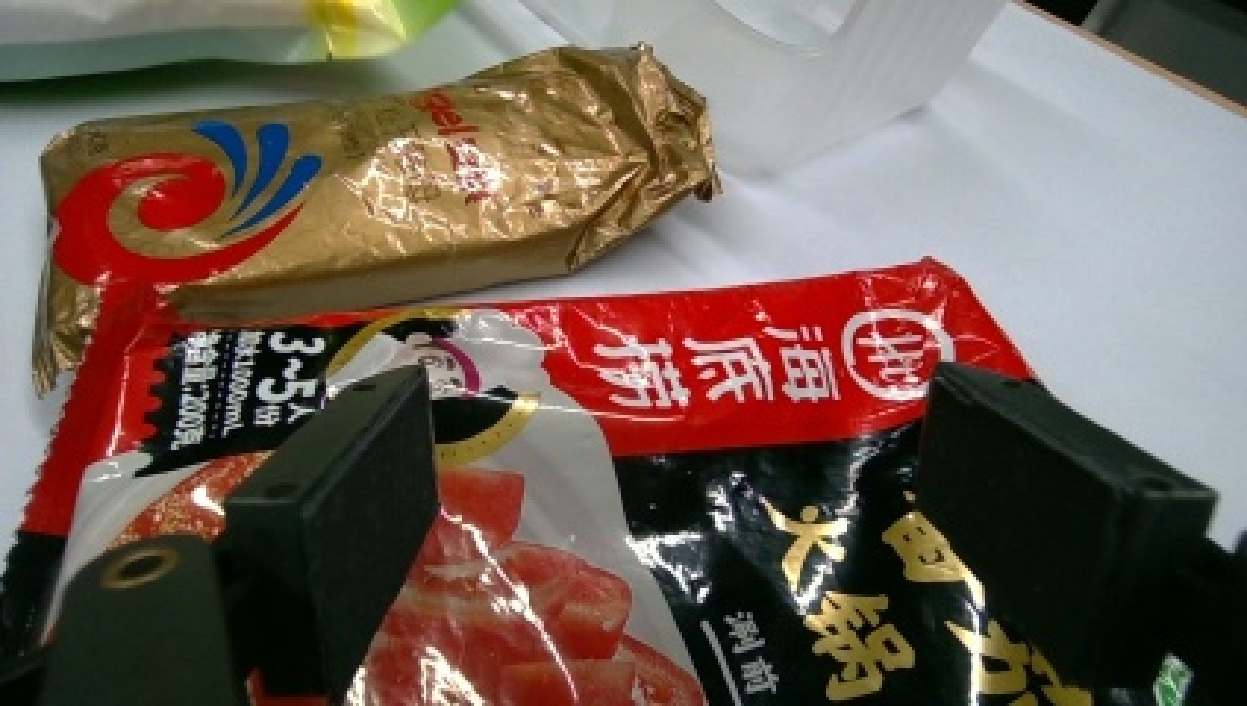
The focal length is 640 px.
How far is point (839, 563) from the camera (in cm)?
12.4
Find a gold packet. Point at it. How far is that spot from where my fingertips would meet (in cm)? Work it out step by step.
Where the fingertips would meet: pixel (672, 390), depth ≈ 11.2 cm
Gold packet: pixel (292, 210), depth ≈ 15.4 cm
Ahead = object depth − fingertip depth = 15.4 − 11.2 = 4.2 cm
Right of the fingertips ≈ -8.8 cm
Down from the fingertips ≈ -4.1 cm
Distance = √(ahead² + right² + down²) = √(4.2² + (-8.8)² + (-4.1)²) = 10.6 cm
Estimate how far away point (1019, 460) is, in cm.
7.4
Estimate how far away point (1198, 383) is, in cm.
20.5
